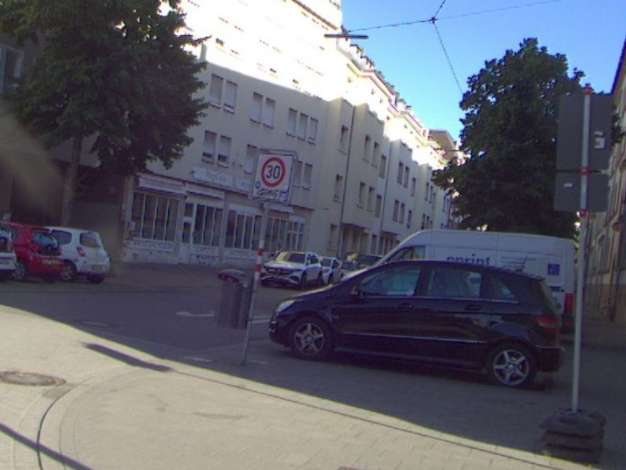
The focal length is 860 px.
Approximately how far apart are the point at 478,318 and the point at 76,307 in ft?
26.0

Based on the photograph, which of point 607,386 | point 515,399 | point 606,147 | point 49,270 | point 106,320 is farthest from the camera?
point 49,270

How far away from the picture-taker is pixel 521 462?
6.92 metres

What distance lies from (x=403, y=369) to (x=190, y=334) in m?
3.69

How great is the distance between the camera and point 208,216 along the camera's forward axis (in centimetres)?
4676

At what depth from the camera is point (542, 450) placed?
24.6 ft

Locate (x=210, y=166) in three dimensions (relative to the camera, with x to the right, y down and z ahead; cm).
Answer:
(-529, -337, 4400)

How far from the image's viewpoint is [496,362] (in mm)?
11781

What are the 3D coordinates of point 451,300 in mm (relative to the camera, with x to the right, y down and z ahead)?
(1850, 857, 12074)

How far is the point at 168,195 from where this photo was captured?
1629 inches

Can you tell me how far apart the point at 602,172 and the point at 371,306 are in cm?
515

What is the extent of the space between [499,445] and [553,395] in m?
4.18

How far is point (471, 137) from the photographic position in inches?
1570

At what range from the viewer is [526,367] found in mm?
12193

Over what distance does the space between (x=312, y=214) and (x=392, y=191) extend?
18817mm

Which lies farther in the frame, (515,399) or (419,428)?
(515,399)

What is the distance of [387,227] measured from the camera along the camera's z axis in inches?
2895

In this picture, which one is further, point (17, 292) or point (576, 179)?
point (17, 292)

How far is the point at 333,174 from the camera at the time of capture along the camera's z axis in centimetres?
5600

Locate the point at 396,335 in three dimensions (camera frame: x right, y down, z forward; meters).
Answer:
(1.12, 1.34, 12.12)

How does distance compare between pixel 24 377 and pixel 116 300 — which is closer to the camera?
pixel 24 377

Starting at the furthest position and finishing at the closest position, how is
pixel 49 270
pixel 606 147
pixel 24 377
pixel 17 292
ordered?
pixel 49 270, pixel 17 292, pixel 24 377, pixel 606 147

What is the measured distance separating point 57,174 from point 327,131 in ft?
80.6
